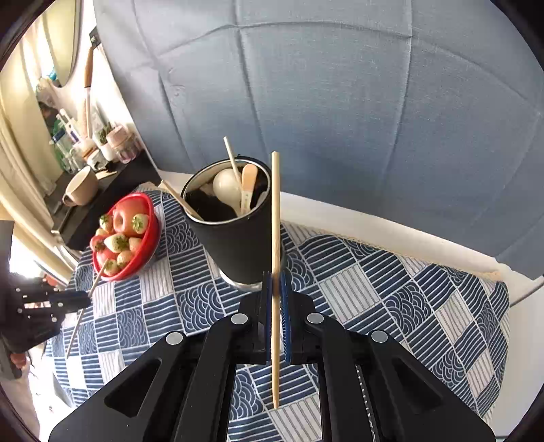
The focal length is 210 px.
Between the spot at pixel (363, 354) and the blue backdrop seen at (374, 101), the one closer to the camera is the spot at pixel (363, 354).
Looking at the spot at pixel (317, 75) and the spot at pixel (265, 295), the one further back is the spot at pixel (317, 75).
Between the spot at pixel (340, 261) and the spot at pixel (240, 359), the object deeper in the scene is the spot at pixel (340, 261).
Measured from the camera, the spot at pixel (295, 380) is 22.5 cm away.
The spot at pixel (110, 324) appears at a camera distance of 28.1 cm.
